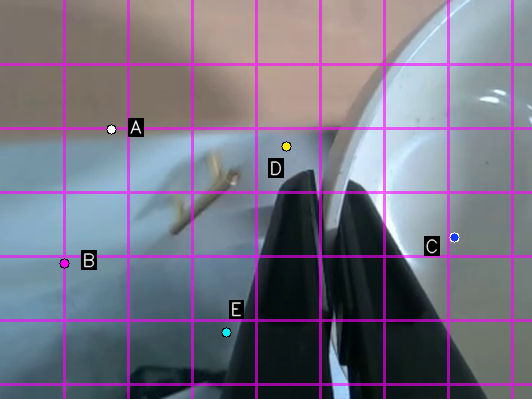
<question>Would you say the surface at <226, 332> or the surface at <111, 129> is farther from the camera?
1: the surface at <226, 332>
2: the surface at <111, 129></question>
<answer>1</answer>
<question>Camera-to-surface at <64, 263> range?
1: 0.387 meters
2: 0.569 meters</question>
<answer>2</answer>
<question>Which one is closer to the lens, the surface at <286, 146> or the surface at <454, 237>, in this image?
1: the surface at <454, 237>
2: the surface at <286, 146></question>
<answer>1</answer>
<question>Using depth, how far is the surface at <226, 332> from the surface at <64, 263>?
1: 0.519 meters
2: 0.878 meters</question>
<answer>1</answer>
